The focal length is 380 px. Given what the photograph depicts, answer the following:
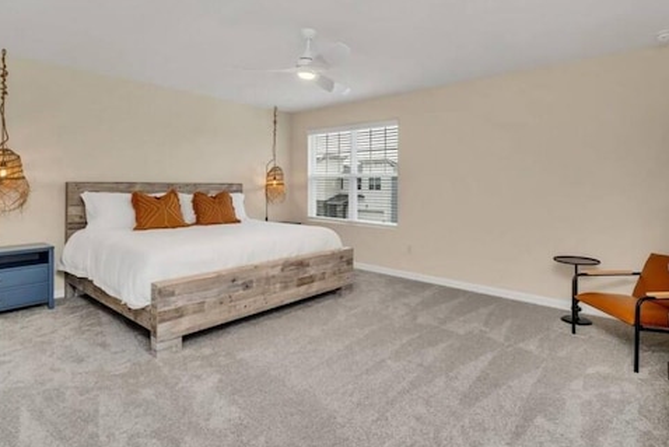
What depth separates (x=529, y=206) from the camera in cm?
359

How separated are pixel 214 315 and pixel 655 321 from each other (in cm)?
304

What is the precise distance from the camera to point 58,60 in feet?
13.0

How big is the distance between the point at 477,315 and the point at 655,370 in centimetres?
133

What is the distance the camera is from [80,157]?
14.2ft

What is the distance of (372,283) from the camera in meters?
4.52

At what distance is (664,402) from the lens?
1.90 metres

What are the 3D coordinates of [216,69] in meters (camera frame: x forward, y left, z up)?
(3.97, 1.19, 1.61)

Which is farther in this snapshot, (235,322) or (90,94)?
(90,94)

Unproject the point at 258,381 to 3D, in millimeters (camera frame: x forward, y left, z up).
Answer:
(2367, 431, -931)

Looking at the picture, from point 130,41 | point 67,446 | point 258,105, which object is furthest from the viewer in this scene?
point 258,105

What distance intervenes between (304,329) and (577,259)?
7.74ft

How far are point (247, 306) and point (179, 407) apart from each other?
112cm

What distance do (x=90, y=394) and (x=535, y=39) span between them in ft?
12.6

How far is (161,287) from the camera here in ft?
9.08

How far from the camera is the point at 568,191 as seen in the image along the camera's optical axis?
3.32 metres

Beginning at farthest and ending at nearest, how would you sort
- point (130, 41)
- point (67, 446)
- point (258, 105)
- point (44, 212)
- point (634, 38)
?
point (258, 105), point (44, 212), point (130, 41), point (634, 38), point (67, 446)

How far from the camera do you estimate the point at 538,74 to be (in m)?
3.42

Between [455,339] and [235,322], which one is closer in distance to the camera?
[455,339]

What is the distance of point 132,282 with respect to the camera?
287 cm

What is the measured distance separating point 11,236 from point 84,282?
34.8 inches

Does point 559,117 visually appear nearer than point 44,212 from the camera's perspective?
Yes

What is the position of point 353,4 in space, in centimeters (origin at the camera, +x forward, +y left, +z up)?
(240, -14, 145)
